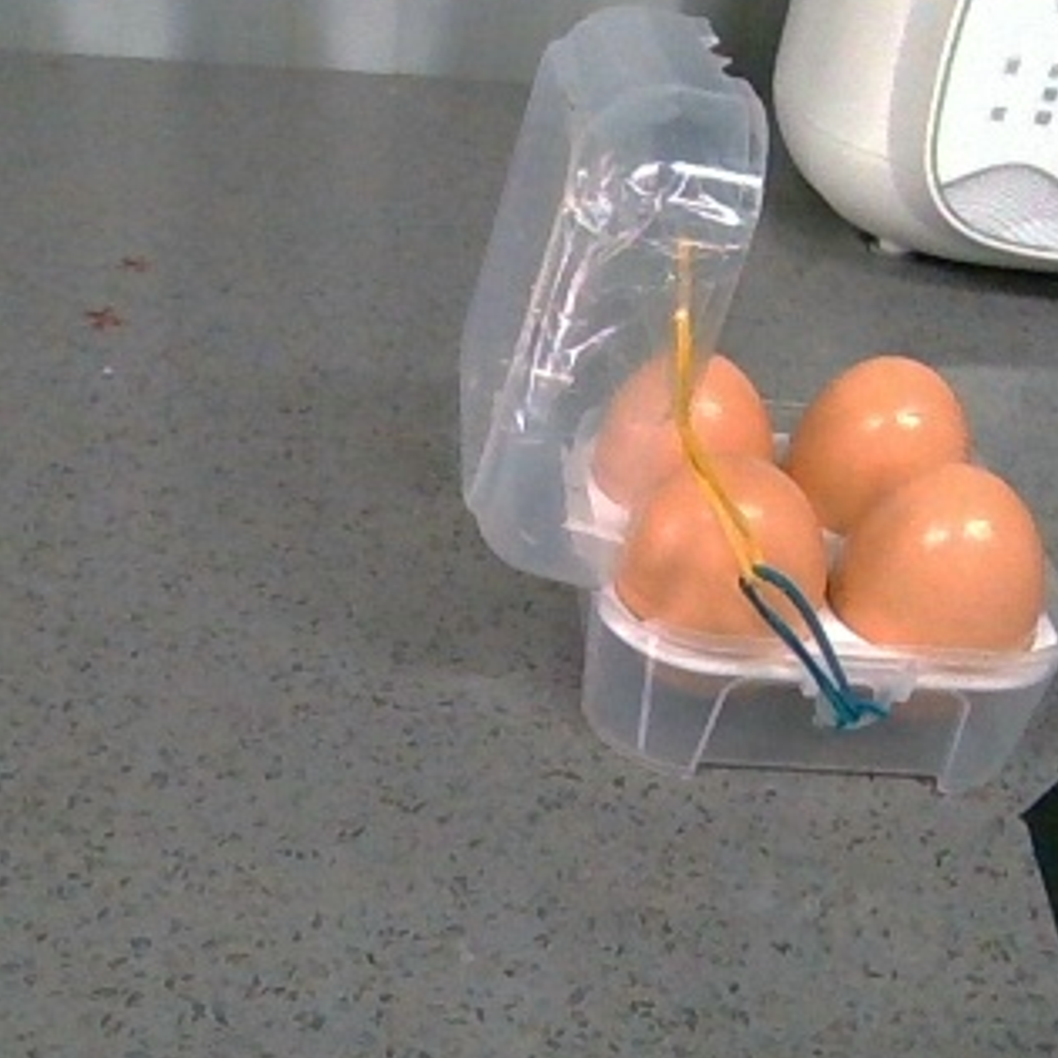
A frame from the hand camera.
Query: width check, the egg seen at (945, 562) vs 70 millimeters: is it wider
Reply YES or NO.
Result: NO
Query: Let me know the depth of the egg seen at (945, 562). [millimetres]
Result: 255
